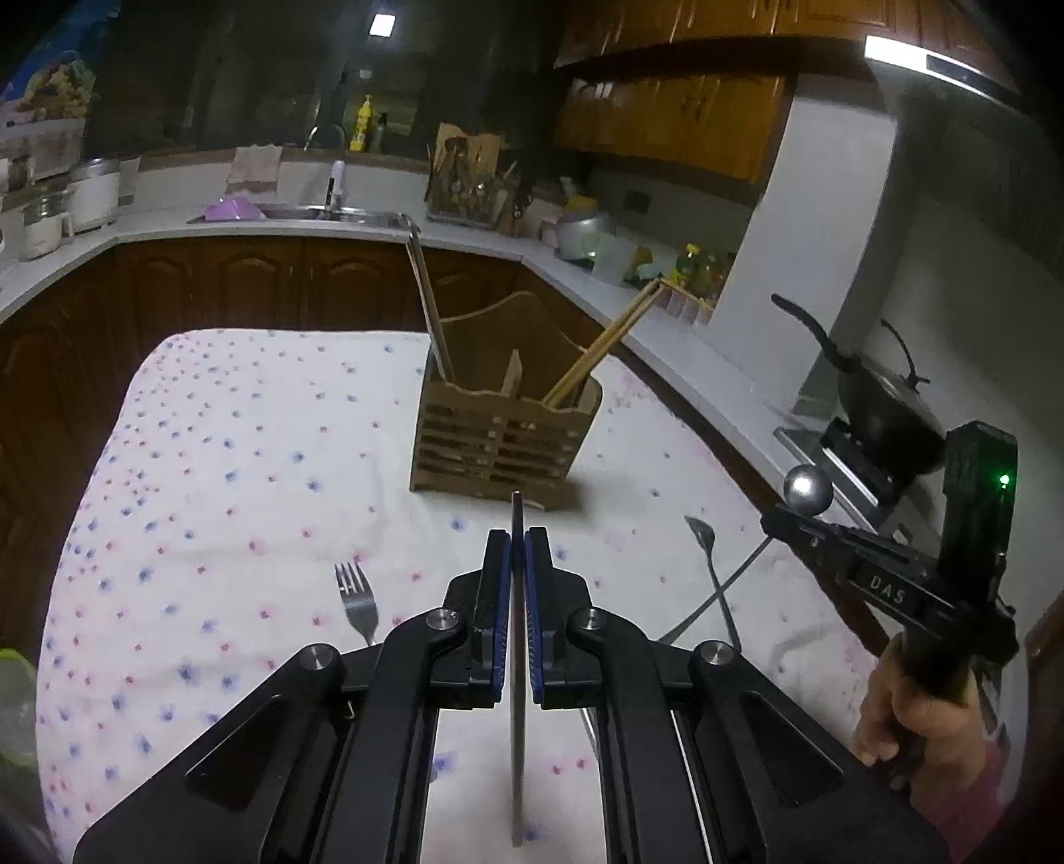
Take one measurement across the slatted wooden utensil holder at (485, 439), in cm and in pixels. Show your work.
True size ~ 19.0 cm
Edge pixels: (497, 499), (524, 292)
Size in pixels = sqrt((524 - 497)**2 + (499 - 292)**2) = 209 px
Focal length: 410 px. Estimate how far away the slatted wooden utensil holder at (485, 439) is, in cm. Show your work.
Depth = focal length * true size / size in pixels = 410 * 19.0 / 209 = 37.3 cm
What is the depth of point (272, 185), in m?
1.228
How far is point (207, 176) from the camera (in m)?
1.076
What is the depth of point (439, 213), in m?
1.460
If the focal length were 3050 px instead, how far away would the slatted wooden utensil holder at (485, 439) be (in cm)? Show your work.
Depth = focal length * true size / size in pixels = 3050 * 19.0 / 209 = 277.3 cm
